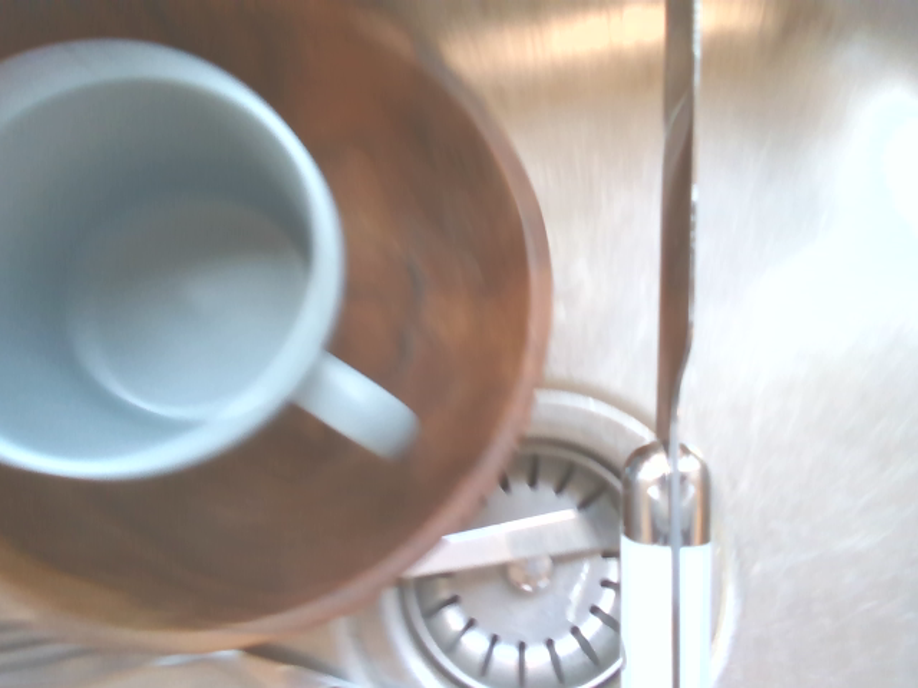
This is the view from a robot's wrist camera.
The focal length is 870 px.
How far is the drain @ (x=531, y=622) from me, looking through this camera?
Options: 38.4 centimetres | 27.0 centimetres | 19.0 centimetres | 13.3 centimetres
27.0 centimetres
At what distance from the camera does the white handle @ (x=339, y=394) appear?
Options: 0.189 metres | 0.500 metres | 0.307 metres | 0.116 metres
0.189 metres
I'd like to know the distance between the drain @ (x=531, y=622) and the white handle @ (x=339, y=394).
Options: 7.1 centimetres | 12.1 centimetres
12.1 centimetres
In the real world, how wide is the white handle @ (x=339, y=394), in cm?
1.3 centimetres
